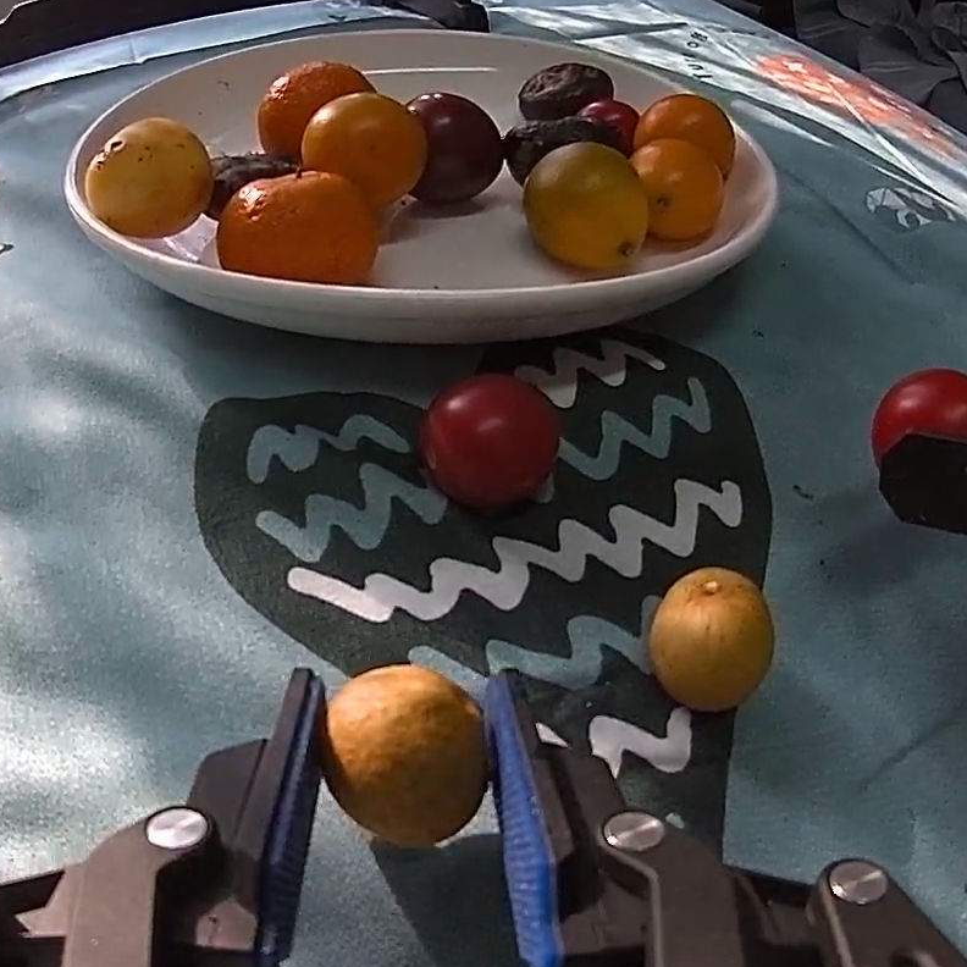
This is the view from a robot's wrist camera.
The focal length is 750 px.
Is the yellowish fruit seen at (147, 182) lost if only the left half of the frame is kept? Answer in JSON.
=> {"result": "no"}
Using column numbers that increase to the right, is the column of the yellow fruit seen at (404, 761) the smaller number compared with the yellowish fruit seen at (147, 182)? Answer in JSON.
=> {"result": "no"}
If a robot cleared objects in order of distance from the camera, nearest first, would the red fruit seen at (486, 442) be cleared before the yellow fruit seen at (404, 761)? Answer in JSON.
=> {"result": "no"}
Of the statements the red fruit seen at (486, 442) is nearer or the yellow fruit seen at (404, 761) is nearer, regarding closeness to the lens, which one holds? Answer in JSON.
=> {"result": "the yellow fruit is nearer"}
